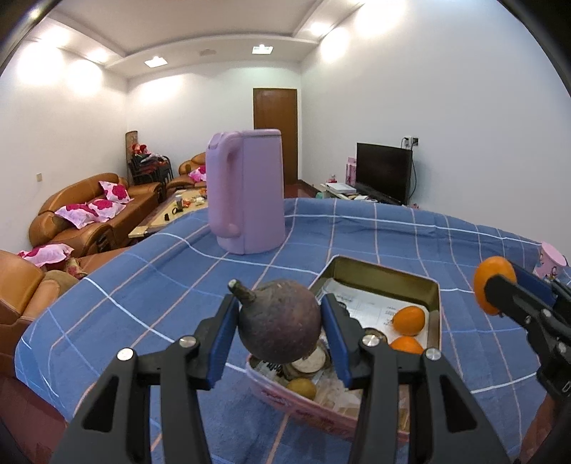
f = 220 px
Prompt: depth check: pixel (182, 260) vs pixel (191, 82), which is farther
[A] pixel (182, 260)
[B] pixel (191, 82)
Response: B

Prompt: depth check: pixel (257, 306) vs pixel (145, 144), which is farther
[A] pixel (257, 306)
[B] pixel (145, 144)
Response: B

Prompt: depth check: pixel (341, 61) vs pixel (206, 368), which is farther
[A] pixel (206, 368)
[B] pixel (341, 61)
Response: B

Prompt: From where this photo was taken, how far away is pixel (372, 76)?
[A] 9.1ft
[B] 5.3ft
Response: B

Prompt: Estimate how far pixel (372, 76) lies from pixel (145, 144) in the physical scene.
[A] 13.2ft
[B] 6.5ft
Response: A

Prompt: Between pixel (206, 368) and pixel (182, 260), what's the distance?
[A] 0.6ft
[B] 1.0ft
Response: B

